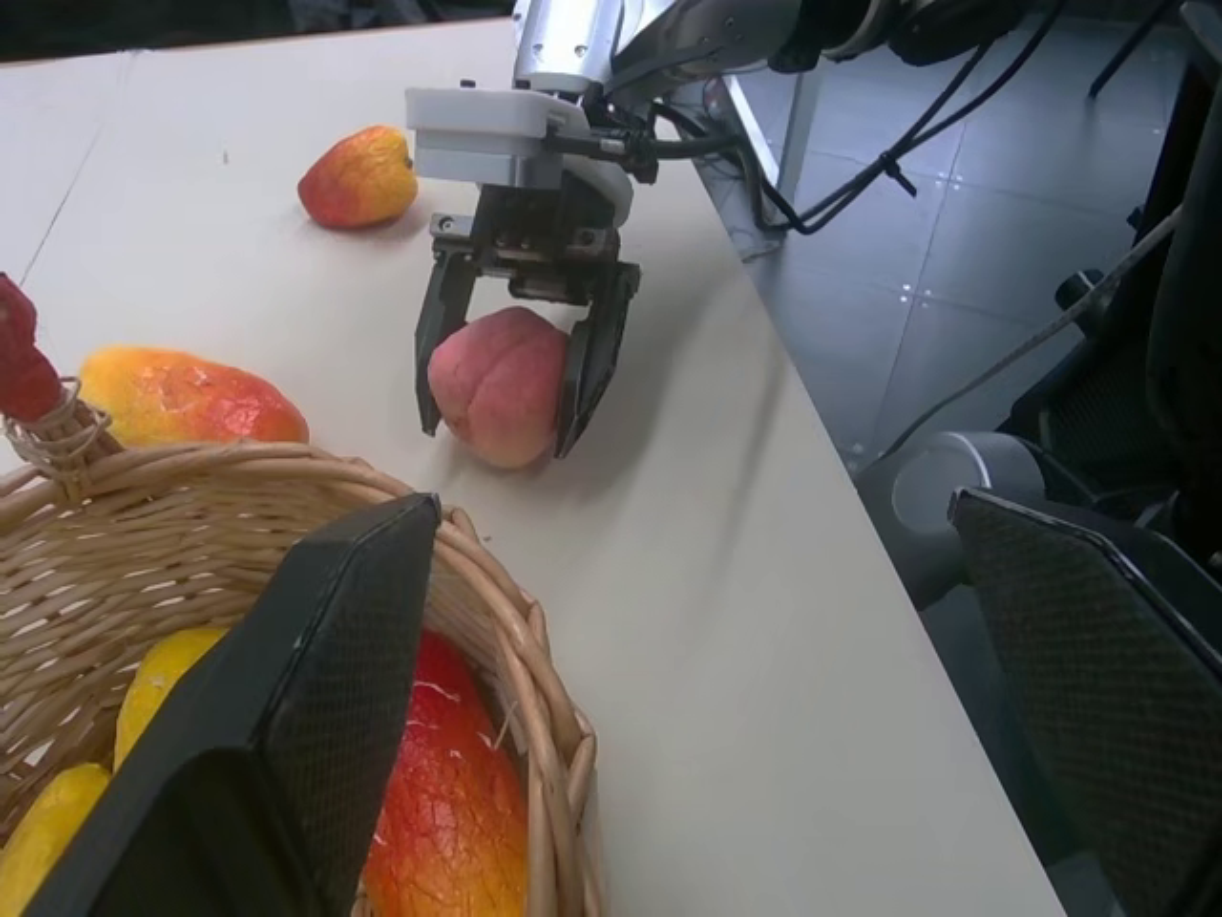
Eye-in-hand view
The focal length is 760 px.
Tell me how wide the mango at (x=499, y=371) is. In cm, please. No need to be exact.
I'd say 5 centimeters.
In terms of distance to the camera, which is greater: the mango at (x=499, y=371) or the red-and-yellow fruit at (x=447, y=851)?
The mango is the farther one.
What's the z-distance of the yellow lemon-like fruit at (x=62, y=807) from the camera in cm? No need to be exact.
20 centimeters, roughly.
